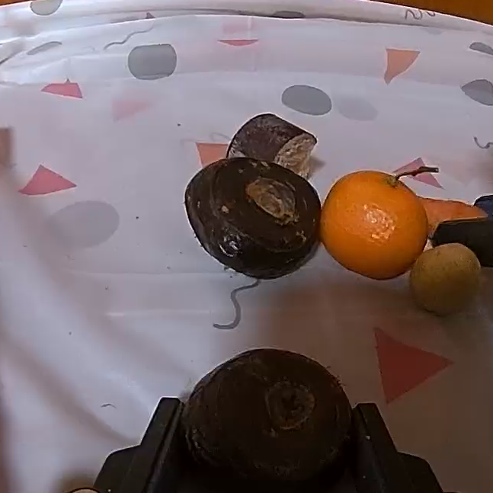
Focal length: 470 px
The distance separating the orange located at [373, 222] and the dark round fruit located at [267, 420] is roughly 82 mm.
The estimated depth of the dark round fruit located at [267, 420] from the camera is 106 mm.
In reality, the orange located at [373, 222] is 39 mm wide.
